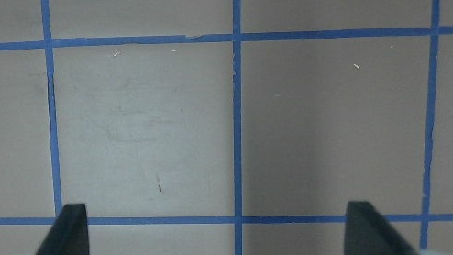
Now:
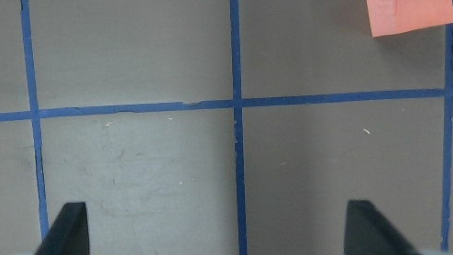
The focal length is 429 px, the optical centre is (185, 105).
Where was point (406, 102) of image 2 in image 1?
[394, 39]
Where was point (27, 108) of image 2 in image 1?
[41, 38]
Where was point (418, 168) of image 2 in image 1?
[403, 102]
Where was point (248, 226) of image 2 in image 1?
[243, 153]
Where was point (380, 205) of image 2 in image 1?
[366, 136]
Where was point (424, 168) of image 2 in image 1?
[409, 102]
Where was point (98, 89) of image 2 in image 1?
[107, 21]
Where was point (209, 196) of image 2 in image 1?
[208, 125]
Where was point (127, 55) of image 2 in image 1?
out of view
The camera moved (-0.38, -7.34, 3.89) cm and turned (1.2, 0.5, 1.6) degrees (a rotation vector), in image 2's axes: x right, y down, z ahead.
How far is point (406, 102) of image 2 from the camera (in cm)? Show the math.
Same point in image 1: (394, 39)
Lens distortion: small
With the camera's turn undone = (394, 39) rotated by (-1.2, -0.5, -1.6) degrees = (387, 43)
Disparity in y = 43 - 102 = -59 px
Pixels from centre = 43 - 105 = -62 px
Depth = (focal length * move down - pixels from centre * move ahead) / disparity = (429 * (-7.34) - (-62) * 3.89) / (-59) = (-3148.86 - (-241.18)) / (-59) = -2907.68 / (-59) = 49.3 cm
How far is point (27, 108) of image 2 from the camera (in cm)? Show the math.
Same point in image 1: (41, 38)
Lens distortion: small
With the camera's turn undone = (41, 38) rotated by (-1.2, -0.5, -1.6) degrees = (36, 51)
Disparity in y = 51 - 108 = -57 px
Pixels from centre = 51 - 105 = -54 px
Depth = (focal length * move down - pixels from centre * move ahead) / disparity = (429 * (-7.34) - (-54) * 3.89) / (-57) = (-3148.86 - (-210.06)) / (-57) = -2938.8 / (-57) = 51.6 cm
